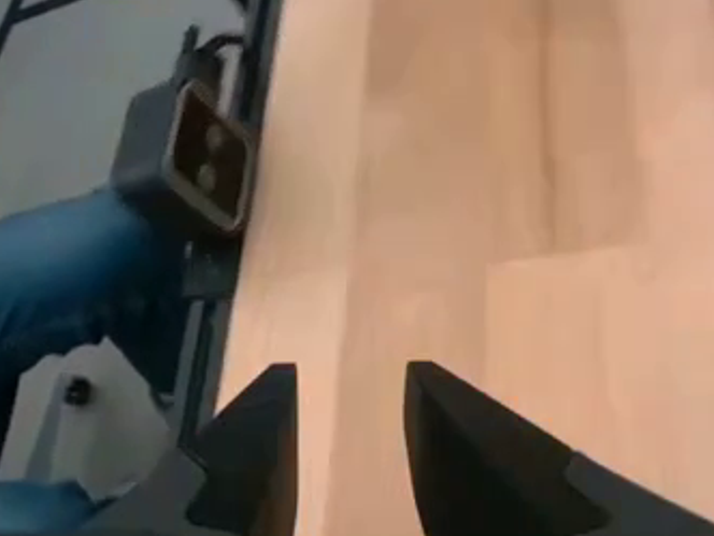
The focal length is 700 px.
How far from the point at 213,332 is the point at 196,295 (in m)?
0.017

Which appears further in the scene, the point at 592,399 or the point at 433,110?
the point at 433,110

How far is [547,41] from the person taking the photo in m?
0.251

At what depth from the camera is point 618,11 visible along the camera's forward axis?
246 mm

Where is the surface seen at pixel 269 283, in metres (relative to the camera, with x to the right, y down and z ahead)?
(-0.032, 0.005, 0.250)

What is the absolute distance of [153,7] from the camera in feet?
5.803

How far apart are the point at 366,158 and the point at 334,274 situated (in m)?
0.047

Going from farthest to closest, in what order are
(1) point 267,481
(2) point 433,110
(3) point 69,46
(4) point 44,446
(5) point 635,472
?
(3) point 69,46
(4) point 44,446
(2) point 433,110
(5) point 635,472
(1) point 267,481

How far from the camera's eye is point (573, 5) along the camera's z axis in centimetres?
25.5

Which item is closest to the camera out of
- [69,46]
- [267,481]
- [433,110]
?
[267,481]

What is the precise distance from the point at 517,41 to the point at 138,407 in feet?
3.714

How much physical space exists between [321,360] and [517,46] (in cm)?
13.1

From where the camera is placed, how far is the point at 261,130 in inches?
11.33

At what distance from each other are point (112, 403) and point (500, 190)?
1.186 meters

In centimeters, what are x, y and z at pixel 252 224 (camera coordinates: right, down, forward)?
(-4.0, -1.6, 26.6)

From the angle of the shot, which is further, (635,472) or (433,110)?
(433,110)

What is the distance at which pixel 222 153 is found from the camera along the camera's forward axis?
0.833 ft

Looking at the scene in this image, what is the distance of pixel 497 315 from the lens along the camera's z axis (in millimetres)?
212

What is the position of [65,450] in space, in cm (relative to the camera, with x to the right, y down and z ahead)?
(-54.6, 34.3, 126.2)

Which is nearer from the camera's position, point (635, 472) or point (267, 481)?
point (267, 481)

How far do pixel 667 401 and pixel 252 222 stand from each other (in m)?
0.152

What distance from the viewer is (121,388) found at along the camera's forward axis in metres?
1.276

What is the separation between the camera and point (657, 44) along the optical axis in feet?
0.768
